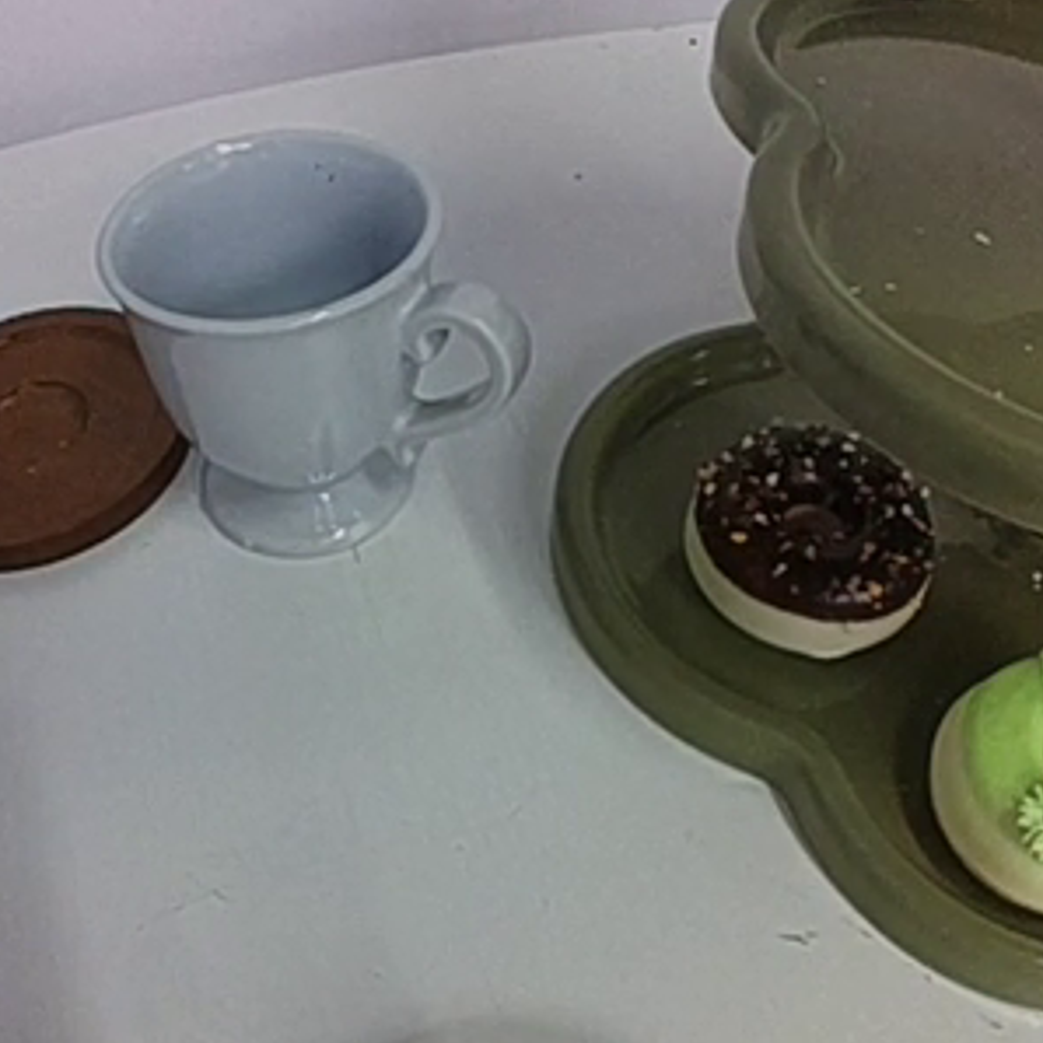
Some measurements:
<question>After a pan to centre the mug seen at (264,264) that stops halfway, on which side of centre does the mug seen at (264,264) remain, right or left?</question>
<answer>left</answer>
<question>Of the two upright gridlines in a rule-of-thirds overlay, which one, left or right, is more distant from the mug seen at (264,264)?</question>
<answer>right</answer>
